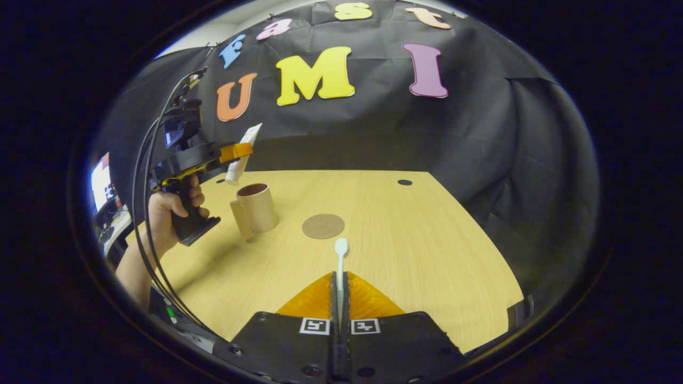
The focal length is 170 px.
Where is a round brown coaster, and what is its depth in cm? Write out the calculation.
Position in the image: (323, 226)
Opposite edges: (302, 226), (344, 226)
Size in the image = 344 − 302 = 42 px
Actual size ≈ 9.6 cm
Depth = focal length × actual size / size in the image = 170 × 9.6 / 42 = 38.9 cm
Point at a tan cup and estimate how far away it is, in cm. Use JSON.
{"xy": [257, 208], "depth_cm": 32.8}
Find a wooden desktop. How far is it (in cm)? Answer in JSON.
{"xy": [405, 249], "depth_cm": 28.9}
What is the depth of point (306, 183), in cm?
62.9
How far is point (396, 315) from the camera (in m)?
0.066
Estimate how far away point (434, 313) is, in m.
0.155
